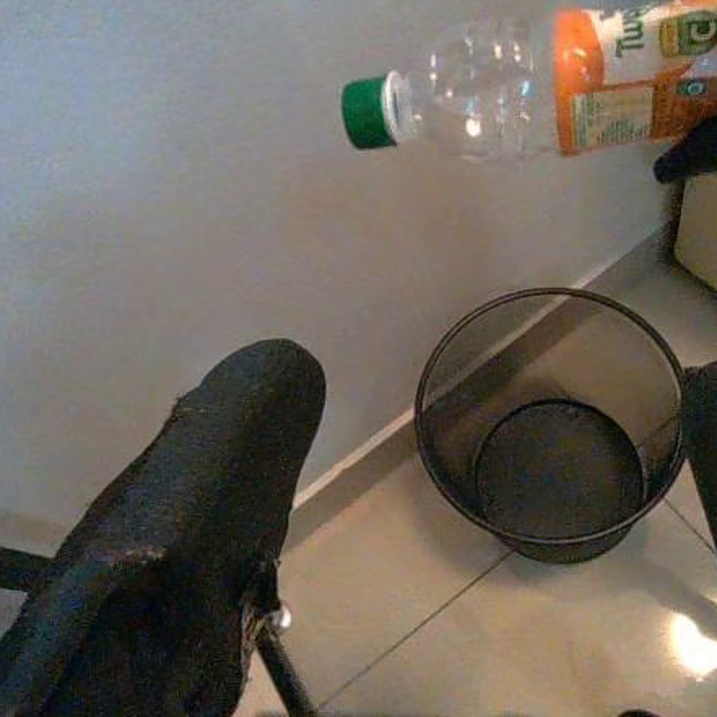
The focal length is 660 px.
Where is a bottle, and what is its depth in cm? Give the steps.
Location: (574, 82)
Endpoints: (570, 10), (592, 148)
Size in the image = √((592 - 570)² + (148 - 10)²) = 140 px
Actual size ≈ 5.1 cm
Distance from the camera = focal length × actual size / size in the image = 660 × 5.1 / 140 = 24.0 cm
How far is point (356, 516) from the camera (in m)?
0.867
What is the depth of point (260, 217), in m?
0.472
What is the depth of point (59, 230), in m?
0.390
